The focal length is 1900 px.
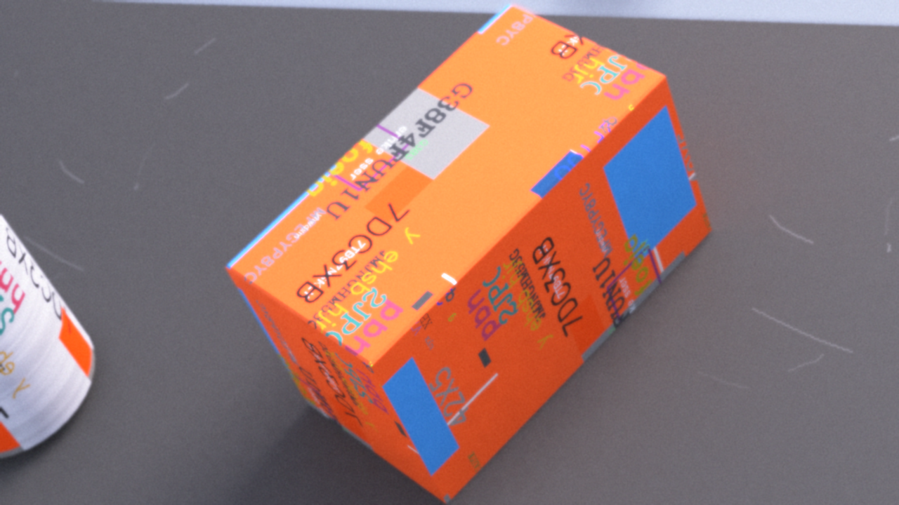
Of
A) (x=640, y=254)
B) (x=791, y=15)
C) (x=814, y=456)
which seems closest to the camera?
(x=814, y=456)

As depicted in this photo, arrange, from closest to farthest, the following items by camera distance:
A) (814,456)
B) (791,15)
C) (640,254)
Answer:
(814,456), (640,254), (791,15)

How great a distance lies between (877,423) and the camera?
1.788ft

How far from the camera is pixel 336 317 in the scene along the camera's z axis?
1.752 ft

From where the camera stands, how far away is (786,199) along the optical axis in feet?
1.996

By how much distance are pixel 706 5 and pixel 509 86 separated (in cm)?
152.7

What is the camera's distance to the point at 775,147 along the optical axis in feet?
2.047

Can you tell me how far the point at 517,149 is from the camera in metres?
0.555

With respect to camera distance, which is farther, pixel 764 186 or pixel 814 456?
pixel 764 186

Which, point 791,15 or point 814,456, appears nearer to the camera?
point 814,456

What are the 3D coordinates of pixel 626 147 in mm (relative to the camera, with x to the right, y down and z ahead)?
(52, -31, 558)

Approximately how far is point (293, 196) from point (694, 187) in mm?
157

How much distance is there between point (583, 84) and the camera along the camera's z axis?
0.564 metres

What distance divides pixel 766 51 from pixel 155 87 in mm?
239

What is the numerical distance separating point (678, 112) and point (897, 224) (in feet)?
0.303

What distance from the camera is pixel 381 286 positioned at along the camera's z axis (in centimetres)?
53.6

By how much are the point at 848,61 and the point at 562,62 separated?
12.0cm

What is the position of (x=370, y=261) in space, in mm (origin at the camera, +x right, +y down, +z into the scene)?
(-23, 3, 544)

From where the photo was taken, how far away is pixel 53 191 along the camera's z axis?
28.23 inches

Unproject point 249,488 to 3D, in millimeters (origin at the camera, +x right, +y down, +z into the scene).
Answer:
(-63, 74, 598)

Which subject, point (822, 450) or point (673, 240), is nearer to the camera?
point (822, 450)

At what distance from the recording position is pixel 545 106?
1.848 ft

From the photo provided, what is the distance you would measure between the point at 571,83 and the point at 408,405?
109 mm
